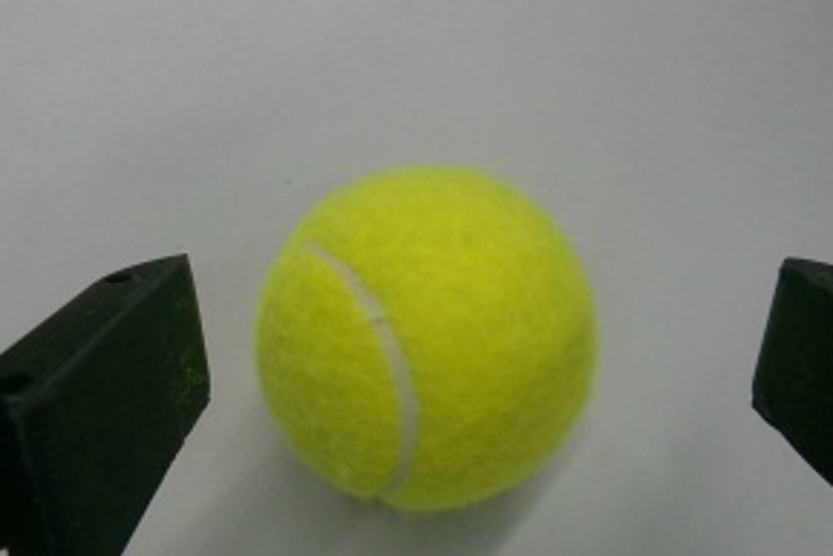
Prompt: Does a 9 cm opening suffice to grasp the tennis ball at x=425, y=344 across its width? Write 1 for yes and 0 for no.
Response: 1

